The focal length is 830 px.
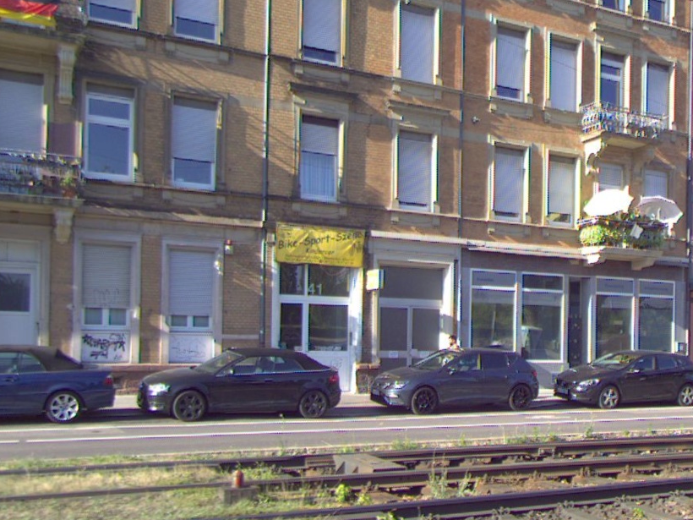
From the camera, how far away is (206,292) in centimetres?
2233

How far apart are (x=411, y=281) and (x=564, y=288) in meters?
6.35

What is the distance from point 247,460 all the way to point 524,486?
3134 millimetres

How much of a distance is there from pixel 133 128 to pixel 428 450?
1433 centimetres

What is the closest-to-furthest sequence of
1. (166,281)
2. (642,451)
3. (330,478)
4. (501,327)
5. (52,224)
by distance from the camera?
(330,478)
(642,451)
(52,224)
(166,281)
(501,327)

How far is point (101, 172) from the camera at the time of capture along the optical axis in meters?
21.7

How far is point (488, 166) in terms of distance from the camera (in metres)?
25.4

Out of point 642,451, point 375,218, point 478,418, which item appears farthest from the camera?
point 375,218

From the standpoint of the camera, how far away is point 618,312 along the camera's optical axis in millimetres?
30664

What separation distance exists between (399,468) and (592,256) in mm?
19185

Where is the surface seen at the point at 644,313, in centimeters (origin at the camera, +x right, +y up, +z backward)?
(1023, -170, -2743)

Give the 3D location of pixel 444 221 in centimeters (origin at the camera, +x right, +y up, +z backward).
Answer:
(295, 109, -2467)

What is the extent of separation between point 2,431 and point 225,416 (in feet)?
13.6

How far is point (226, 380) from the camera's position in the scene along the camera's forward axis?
17.6 meters

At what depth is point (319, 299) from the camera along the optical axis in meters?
23.4

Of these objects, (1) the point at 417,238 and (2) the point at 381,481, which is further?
(1) the point at 417,238

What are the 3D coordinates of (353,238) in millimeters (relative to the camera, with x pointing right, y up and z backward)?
(251, 557, -23385)

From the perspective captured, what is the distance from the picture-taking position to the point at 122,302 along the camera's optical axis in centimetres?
2162

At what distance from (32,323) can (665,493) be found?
57.2 ft

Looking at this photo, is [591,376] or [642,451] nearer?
[642,451]

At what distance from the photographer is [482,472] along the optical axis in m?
8.46

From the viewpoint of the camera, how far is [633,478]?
8.38m
